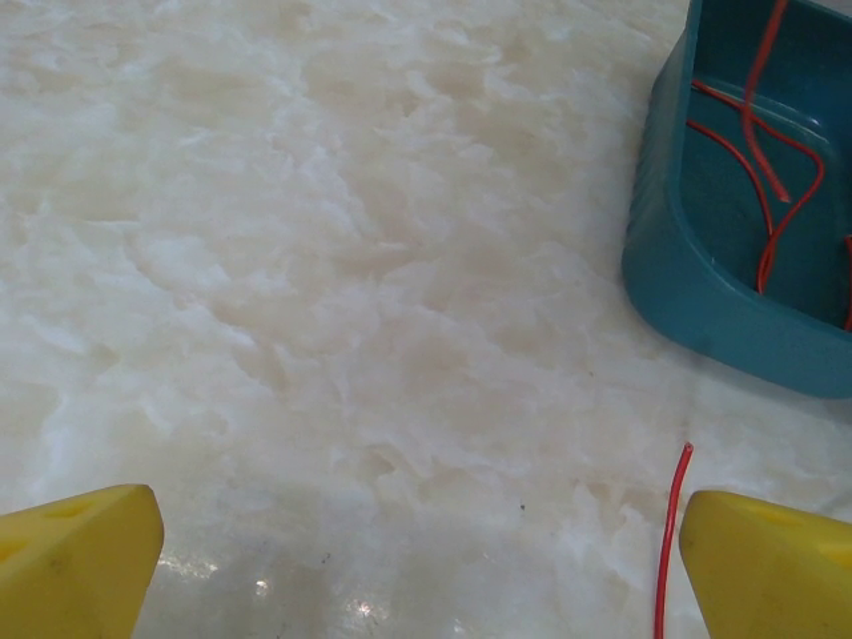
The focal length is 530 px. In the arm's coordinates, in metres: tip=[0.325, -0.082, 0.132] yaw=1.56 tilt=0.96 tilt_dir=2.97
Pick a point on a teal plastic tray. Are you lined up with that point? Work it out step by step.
Teal plastic tray: pixel (687, 232)
Going straight down, the gripper lands at: (349, 559)
Offset right in the picture: about 0.121 m
Offset up in the picture: about 0.119 m
Picture right, in the arm's axes = (cos(yaw), sin(yaw)) = (cos(1.56), sin(1.56)) = (0.011, 1.000)
Picture up, in the arm's axes = (-sin(yaw), cos(yaw)) = (-1.000, 0.011)
Move = offset right * picture right + offset up * picture up = 0.121 * (0.011, 1.000) + 0.119 * (-1.000, 0.011) = (-0.118, 0.122) m
Target = tip + move = (0.325, -0.082) + (-0.118, 0.122) = (0.207, 0.040) m
Distance to move = sqrt((-0.118)^2 + 0.122^2) = 0.170 m
Lined up (within 0.02 m)? 0.170 >= 0.02, so no
